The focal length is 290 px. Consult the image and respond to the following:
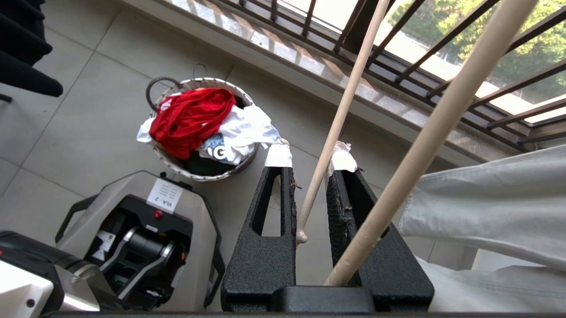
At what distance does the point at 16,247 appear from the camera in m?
0.438

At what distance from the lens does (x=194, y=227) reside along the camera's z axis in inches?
40.33

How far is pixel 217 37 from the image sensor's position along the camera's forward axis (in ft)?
3.975

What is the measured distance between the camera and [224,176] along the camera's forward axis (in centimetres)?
97.0

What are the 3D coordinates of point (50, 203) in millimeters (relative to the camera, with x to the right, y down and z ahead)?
(-1019, 199, 1247)

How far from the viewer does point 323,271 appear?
4.273ft

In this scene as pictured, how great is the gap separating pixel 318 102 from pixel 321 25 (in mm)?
388

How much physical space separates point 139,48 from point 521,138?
1.659 metres

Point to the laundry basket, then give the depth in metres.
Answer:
[195,177], 0.958 metres

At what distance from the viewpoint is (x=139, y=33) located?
4.456 feet

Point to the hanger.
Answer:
(349, 92)

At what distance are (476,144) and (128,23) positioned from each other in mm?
1616

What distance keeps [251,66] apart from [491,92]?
945 millimetres

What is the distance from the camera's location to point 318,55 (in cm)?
110.5

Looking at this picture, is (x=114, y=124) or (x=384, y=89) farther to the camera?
(x=114, y=124)

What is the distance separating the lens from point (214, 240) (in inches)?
40.46

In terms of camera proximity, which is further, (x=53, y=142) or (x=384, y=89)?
(x=53, y=142)

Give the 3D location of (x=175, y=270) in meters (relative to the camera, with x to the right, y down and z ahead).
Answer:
(-0.416, 0.433, 1.096)

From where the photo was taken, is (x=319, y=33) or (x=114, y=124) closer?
(x=319, y=33)

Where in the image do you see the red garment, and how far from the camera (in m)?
[190,117], 0.910 m
